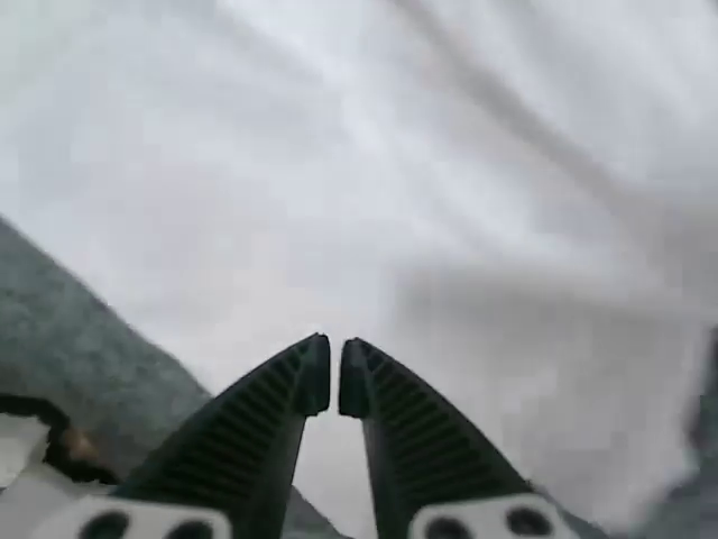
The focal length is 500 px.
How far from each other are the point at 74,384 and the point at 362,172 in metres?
0.164

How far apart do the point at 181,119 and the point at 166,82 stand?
0.034ft

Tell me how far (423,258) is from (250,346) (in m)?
0.075

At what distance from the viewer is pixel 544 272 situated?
6.02 inches

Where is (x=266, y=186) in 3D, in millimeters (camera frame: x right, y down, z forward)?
(-31, -25, 152)

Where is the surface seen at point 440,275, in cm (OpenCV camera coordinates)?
(2.2, 0.2, 15.9)

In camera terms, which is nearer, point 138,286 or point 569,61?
point 569,61

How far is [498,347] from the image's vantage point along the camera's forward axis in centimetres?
17.1

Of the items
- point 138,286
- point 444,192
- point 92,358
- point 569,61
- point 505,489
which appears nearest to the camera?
point 505,489

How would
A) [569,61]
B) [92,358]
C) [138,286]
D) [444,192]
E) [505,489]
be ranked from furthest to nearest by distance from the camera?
[92,358] > [138,286] > [444,192] > [569,61] > [505,489]

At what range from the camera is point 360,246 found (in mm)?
158

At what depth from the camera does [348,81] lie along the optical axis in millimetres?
133

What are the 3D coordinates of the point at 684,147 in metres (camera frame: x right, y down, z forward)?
(0.080, -0.031, 0.128)

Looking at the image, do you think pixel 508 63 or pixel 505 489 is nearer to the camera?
pixel 505 489

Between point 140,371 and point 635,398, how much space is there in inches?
7.31

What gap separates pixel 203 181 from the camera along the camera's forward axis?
15.5 cm

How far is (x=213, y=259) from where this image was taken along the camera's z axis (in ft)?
0.556

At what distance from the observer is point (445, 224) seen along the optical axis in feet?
0.492

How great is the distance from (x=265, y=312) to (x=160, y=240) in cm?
4.2

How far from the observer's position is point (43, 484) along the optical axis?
237 mm

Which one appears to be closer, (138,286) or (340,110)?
(340,110)

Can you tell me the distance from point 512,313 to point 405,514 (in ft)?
0.311

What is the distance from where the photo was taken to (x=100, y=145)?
0.153 metres
